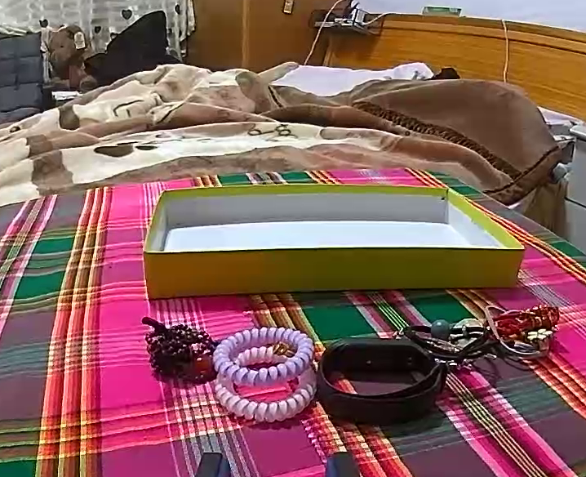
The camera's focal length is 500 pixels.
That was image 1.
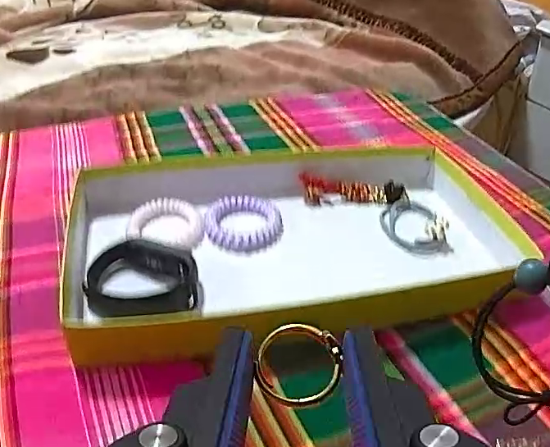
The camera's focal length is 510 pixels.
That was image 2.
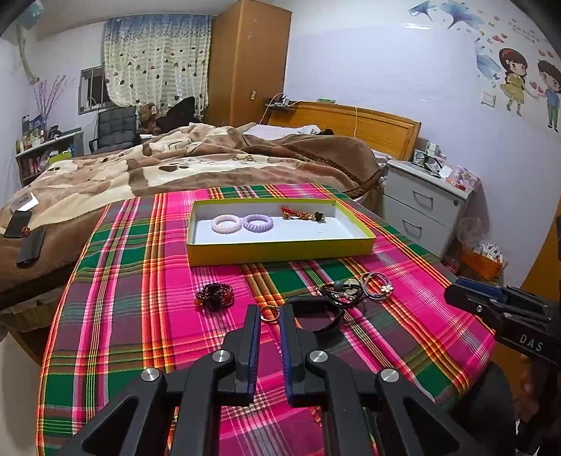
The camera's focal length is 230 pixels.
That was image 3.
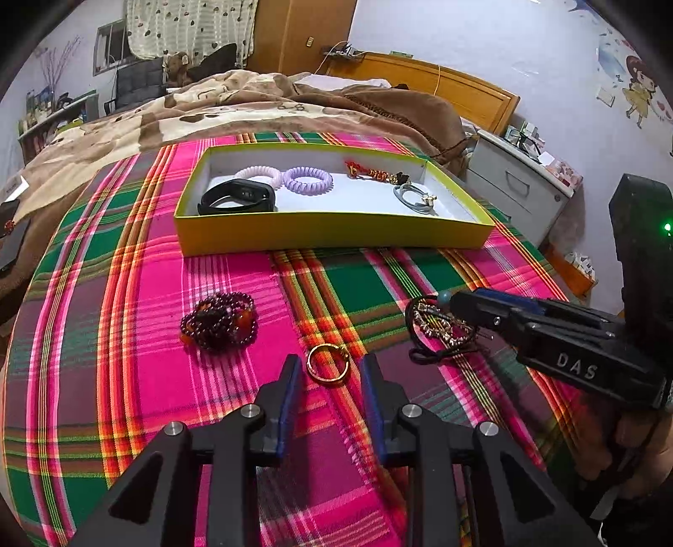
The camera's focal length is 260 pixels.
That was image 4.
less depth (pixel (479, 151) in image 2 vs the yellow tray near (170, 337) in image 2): the yellow tray near (170, 337) in image 2
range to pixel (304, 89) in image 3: 187.3 centimetres
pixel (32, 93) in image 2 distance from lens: 66.2 centimetres
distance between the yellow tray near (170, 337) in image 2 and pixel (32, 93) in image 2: 57.8 centimetres
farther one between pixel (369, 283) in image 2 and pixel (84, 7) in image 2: pixel (84, 7) in image 2
